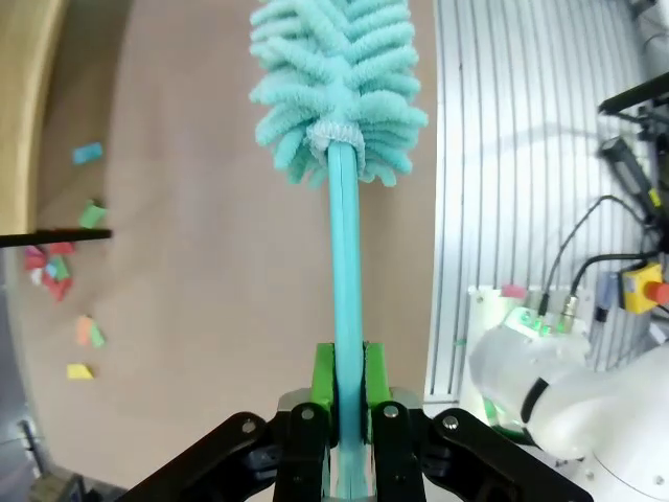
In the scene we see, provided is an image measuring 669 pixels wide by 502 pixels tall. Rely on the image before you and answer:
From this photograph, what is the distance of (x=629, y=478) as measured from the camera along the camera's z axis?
20.3 cm

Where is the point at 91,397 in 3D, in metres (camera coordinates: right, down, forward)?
(-0.359, 0.202, 0.439)

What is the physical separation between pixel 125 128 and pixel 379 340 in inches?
16.17

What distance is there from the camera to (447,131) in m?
0.55

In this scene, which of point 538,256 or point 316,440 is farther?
point 538,256

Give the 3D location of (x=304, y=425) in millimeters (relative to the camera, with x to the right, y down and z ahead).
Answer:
(-10, 47, 99)

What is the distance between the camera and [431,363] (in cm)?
57.8

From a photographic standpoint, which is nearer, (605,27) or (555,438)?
(555,438)

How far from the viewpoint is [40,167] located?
1.351ft

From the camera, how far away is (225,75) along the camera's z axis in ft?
1.32

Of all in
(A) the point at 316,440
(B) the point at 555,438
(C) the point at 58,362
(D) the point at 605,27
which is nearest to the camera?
(A) the point at 316,440

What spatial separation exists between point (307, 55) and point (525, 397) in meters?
0.44

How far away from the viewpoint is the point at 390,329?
0.43 m

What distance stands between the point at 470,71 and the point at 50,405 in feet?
2.84

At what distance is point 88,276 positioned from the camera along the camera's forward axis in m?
0.42

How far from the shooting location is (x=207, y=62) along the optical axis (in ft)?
1.32

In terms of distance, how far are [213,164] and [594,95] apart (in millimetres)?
656

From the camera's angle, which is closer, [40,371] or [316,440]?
[316,440]

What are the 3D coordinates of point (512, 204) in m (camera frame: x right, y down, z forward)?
(0.275, -0.085, 0.558)

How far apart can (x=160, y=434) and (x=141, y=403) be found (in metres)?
0.05

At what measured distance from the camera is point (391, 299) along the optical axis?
42.7cm

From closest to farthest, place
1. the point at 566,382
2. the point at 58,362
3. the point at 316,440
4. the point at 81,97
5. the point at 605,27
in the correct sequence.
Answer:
the point at 316,440, the point at 566,382, the point at 81,97, the point at 58,362, the point at 605,27

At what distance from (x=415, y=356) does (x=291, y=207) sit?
0.22 metres
